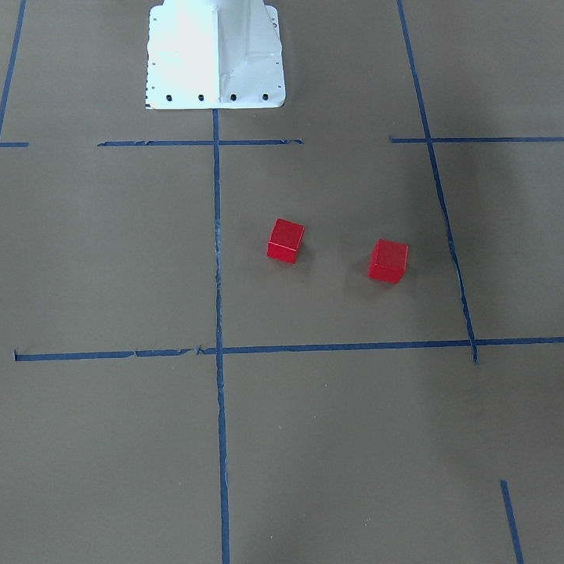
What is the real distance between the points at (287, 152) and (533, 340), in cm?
52.8
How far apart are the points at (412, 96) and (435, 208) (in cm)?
25.8
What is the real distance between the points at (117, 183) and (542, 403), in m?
0.779
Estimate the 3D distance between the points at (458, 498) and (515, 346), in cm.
25.8
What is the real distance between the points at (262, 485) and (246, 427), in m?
0.082
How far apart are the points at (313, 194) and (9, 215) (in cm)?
52.5
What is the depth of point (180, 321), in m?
0.853
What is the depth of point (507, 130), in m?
1.039
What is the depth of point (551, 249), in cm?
93.1
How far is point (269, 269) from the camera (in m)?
0.894
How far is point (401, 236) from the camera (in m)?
0.932
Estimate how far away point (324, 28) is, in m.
1.128
